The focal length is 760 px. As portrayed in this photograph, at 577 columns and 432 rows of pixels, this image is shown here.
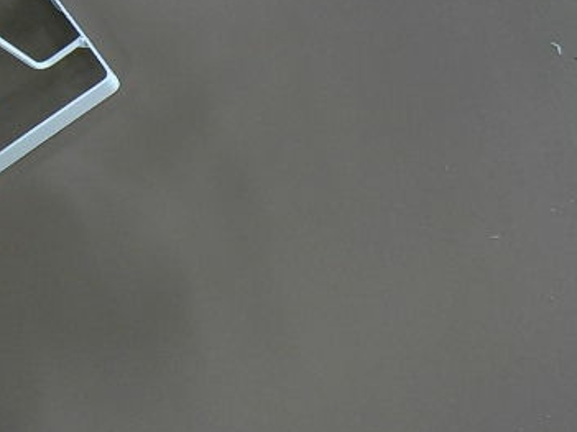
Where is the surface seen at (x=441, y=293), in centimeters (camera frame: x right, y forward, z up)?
(7.4, 36.4, -3.7)

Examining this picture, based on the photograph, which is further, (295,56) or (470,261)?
(295,56)

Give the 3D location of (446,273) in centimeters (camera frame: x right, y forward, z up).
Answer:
(7.6, 36.6, -2.8)

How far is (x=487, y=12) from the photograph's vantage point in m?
0.39

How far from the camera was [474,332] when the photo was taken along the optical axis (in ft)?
1.18

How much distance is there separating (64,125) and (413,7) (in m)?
0.19

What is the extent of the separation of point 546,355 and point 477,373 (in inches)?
1.34

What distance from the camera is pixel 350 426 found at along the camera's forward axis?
0.36 meters

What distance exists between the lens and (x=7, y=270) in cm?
39.0

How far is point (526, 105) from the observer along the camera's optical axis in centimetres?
37.9

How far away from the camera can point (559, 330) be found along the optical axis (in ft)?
1.16

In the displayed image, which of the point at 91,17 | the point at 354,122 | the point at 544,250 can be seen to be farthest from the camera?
the point at 91,17

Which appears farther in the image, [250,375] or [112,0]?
[112,0]

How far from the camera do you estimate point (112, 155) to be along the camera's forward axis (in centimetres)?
39.7

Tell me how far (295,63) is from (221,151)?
0.197 ft

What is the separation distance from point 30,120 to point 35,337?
0.11 meters

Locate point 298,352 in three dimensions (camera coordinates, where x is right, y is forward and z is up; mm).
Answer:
(5, 366, -65)

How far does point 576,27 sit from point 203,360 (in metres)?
0.25

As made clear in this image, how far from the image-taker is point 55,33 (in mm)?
412

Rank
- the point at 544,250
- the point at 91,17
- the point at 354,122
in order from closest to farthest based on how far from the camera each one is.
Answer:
the point at 544,250
the point at 354,122
the point at 91,17

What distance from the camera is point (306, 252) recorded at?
0.38 metres

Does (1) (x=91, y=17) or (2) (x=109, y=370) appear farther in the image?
(1) (x=91, y=17)

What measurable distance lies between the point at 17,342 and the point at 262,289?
0.387ft
